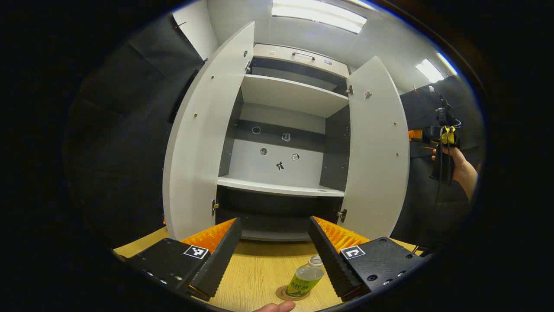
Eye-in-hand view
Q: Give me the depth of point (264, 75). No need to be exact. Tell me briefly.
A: Depth: 0.60 m.
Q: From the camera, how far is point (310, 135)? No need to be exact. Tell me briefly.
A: Maybe 0.74 m.
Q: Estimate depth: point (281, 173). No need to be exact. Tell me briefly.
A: Approximately 0.72 m.
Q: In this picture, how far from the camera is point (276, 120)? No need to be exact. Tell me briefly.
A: Roughly 0.70 m from the viewpoint.
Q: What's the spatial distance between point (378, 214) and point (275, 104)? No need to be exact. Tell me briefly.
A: Roughly 0.69 m in a straight line.
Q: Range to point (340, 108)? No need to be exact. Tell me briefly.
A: About 0.60 m.
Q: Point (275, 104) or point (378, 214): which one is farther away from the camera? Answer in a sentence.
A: Point (275, 104) is further.
